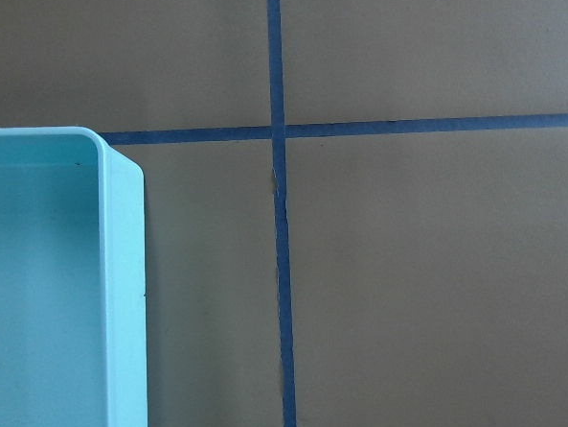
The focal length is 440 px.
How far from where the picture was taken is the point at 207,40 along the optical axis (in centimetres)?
34.6

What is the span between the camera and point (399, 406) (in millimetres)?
357

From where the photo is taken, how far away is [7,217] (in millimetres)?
341

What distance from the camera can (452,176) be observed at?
0.353 metres

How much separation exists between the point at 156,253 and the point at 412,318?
0.689ft

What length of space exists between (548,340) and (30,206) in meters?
0.424

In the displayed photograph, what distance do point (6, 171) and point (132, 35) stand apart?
144mm

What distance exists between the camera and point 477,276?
35.6 centimetres

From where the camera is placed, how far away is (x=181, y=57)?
34.6 cm

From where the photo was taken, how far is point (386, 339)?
1.165 feet

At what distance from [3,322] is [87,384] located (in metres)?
0.081

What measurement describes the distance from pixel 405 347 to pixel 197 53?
28.6 cm

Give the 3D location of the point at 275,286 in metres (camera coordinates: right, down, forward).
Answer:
(-0.007, 0.058, 0.353)

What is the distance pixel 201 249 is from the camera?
1.151 ft

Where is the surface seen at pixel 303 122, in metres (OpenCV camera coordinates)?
(0.015, -0.072, 0.350)

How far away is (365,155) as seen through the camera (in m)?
0.351

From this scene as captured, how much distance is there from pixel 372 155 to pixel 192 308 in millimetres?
187

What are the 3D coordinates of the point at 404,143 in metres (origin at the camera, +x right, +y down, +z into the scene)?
(0.096, -0.056, 0.352)
